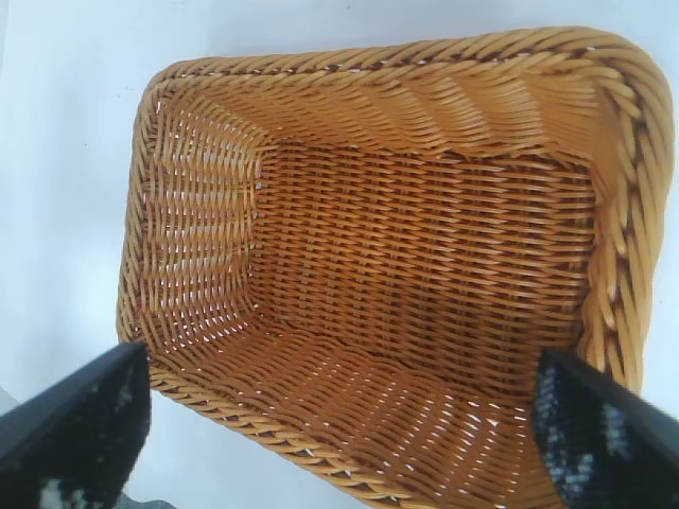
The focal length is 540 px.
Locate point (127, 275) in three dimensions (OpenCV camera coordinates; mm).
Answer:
(-133, 20, 338)

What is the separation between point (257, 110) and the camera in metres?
0.32

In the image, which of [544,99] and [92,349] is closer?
[544,99]

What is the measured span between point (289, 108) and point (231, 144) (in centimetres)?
7.5

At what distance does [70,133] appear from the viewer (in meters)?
0.51

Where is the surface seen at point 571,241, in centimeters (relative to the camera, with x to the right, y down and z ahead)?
(10.8, -0.1, 25.9)

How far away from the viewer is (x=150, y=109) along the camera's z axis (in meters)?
0.33

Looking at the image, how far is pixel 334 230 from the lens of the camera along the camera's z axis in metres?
0.34

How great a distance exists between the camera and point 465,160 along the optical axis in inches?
11.38

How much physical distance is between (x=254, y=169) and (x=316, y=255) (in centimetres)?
7.9

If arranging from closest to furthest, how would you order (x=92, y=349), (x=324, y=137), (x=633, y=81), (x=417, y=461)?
1. (x=633, y=81)
2. (x=417, y=461)
3. (x=324, y=137)
4. (x=92, y=349)

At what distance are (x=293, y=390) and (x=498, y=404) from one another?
10.5 centimetres

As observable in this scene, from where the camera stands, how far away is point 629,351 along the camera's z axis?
0.544 feet

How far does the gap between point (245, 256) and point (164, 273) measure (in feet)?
0.18

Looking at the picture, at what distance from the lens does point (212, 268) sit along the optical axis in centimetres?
37.0

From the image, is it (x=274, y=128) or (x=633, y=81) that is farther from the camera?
(x=274, y=128)

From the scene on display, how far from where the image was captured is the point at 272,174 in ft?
1.20

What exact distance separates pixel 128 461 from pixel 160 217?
251mm

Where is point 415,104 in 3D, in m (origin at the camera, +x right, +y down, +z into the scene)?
(0.033, -0.063, 0.248)

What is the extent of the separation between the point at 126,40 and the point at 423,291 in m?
0.35

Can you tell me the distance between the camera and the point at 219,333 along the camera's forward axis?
1.186ft

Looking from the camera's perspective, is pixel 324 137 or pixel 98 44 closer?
pixel 324 137

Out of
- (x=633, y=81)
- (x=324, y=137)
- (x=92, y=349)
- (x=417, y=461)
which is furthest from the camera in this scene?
(x=92, y=349)
